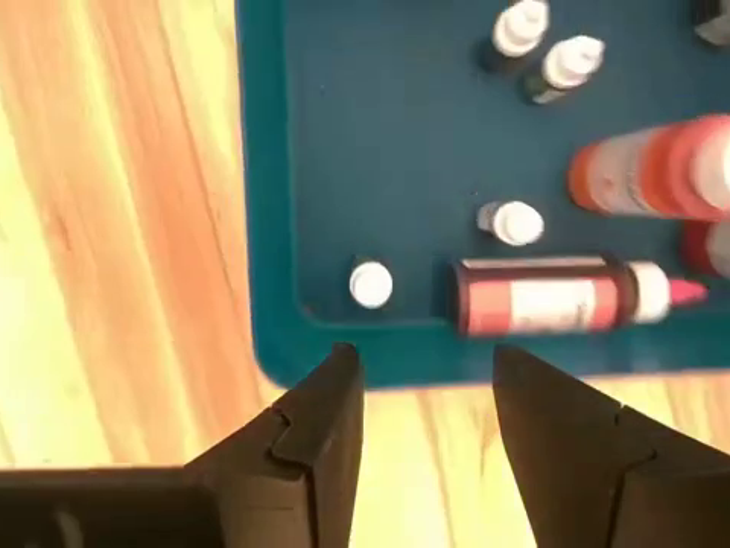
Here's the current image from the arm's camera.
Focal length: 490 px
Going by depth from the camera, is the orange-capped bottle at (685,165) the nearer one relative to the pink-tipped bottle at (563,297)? yes
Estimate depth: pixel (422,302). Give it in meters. 0.241 m
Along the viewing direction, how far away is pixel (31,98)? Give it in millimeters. 223 mm
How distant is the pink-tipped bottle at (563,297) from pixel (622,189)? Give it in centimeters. 5.0 cm
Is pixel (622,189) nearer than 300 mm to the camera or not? yes
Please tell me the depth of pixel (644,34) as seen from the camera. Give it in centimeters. 23.0 cm
